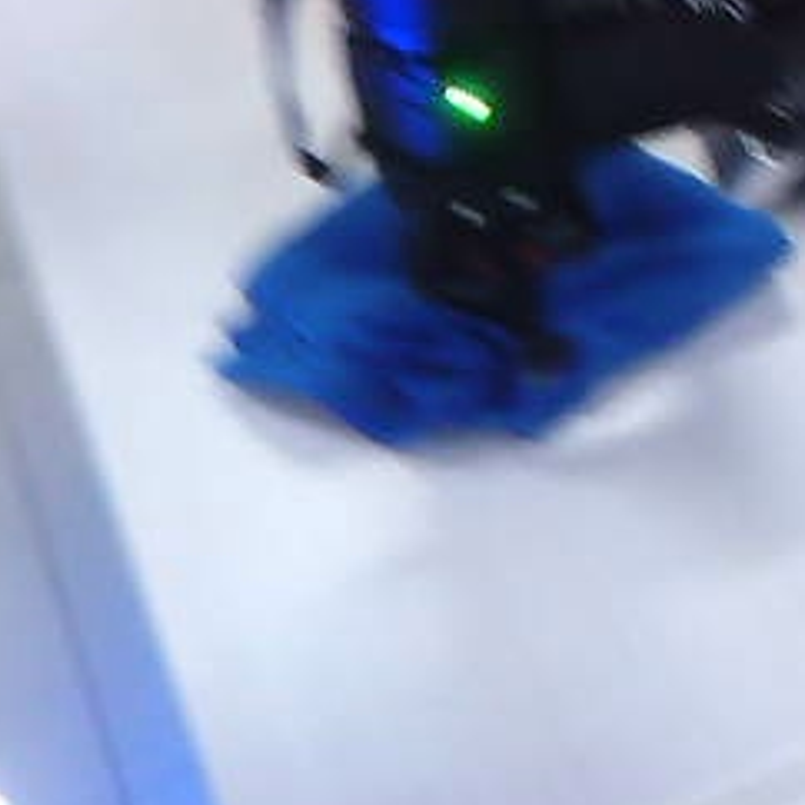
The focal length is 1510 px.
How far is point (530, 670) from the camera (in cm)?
47.9
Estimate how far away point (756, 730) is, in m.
0.47
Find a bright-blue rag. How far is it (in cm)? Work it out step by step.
Position in the image: (340, 334)
Edge pixels: (234, 345), (780, 260)
Span in the image = √((780 − 234)² + (345 − 260)²) = 553 px
True span ≈ 19.8 cm
Distance = focal length × true span ÷ span in the image = 1510 × 19.8 ÷ 553 = 54.1 cm
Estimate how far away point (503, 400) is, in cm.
51.1
